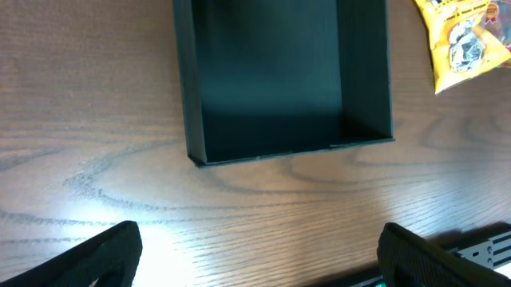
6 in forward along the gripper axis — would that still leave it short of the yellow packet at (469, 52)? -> Yes
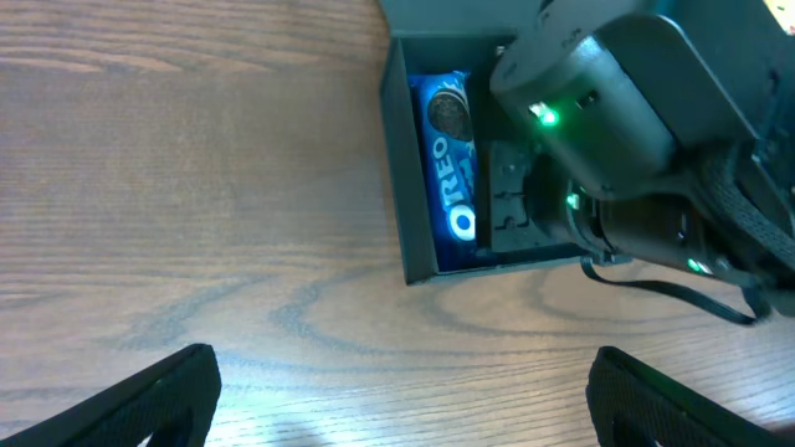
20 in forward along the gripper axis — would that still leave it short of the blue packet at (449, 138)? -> No
